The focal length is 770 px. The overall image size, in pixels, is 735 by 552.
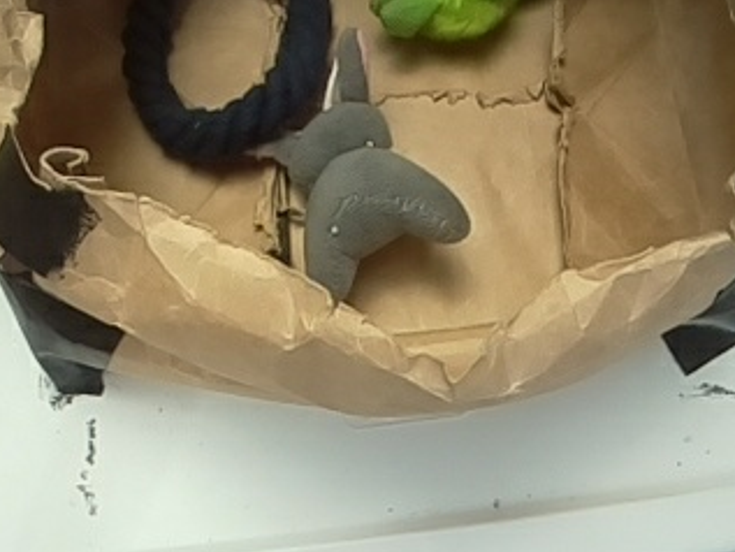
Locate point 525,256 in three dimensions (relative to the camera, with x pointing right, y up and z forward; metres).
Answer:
(0.059, 0.008, 0.292)

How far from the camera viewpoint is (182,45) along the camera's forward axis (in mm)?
311

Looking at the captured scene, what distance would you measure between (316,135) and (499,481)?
13.9 centimetres

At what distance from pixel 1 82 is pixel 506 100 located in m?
0.18

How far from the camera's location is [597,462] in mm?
276

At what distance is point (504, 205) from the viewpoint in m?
0.30

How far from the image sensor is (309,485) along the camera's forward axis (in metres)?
0.27

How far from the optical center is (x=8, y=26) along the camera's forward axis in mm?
211

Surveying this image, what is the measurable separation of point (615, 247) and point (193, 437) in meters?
0.17

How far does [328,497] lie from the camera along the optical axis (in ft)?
0.89

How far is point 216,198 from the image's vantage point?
11.62 inches

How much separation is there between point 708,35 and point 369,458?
206 millimetres

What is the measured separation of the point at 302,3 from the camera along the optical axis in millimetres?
302

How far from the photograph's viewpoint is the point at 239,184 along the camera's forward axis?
0.29m

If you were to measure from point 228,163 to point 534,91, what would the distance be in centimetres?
12.0

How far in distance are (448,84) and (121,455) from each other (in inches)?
7.43

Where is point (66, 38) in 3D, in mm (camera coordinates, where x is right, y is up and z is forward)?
(-120, 95, 311)

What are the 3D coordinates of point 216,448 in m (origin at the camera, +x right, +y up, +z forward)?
(-0.055, -0.062, 0.274)
